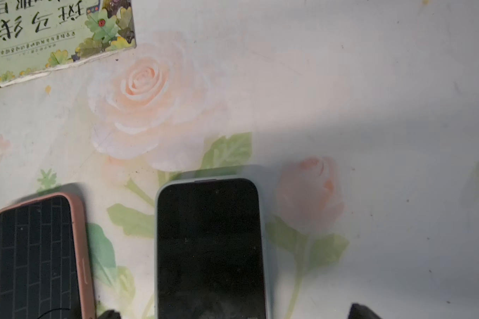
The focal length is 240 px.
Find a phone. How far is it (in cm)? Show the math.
Pixel: (213, 312)
Opposite edges: (155, 284), (265, 280)
Span in pixels = √((265 − 155)² + (284 − 280)²) = 110 px
Actual span ≈ 7.2 cm
Distance = focal length × actual span / span in pixels = 240 × 7.2 / 110 = 15.7 cm
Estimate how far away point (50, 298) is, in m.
0.171
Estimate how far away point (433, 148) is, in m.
0.152
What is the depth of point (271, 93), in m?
0.175
